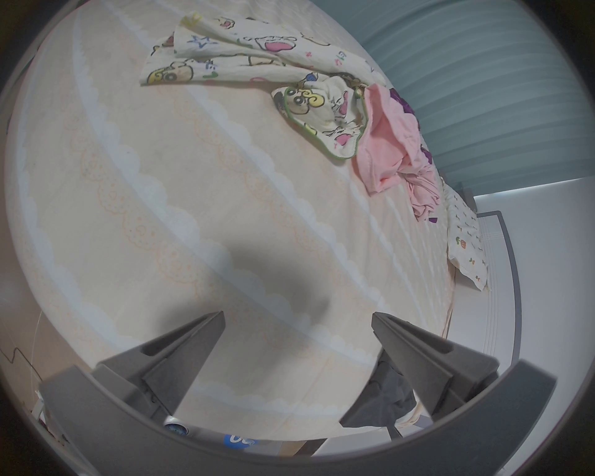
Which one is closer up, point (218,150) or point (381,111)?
Point (218,150) is the nearer one.
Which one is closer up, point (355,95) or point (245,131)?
Point (245,131) is the nearer one.
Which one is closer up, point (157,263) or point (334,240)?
Point (157,263) is the nearer one.
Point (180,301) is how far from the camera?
That's 78 mm.
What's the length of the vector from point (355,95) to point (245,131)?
Close to 150 mm.
